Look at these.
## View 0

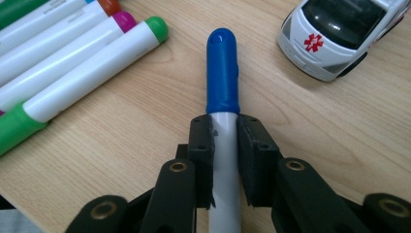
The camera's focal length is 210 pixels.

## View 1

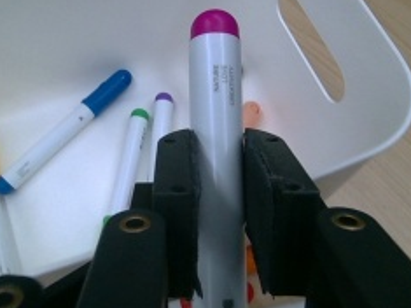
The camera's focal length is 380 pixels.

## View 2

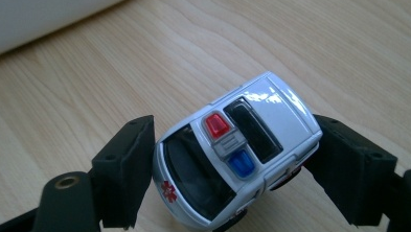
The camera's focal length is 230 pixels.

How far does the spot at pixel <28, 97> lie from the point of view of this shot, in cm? 15.9 centimetres
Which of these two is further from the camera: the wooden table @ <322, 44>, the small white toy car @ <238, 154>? The wooden table
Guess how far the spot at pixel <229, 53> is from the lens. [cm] 16.7 centimetres
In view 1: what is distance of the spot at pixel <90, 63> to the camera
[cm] 29.2 centimetres
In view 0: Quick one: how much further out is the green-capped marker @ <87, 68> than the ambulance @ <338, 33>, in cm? 2.0 centimetres
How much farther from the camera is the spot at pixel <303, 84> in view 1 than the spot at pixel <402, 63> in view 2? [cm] 8.1 centimetres
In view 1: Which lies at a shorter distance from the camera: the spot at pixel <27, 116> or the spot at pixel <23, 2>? The spot at pixel <23, 2>
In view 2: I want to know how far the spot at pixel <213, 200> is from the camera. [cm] 7.5 centimetres
